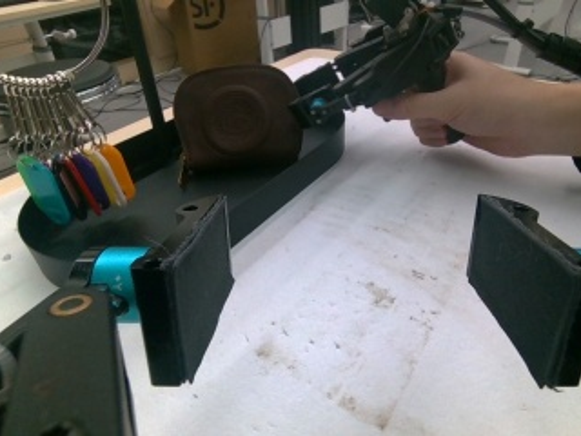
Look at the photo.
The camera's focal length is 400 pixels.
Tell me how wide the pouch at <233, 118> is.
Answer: about 96 mm
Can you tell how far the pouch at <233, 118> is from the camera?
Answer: about 323 mm
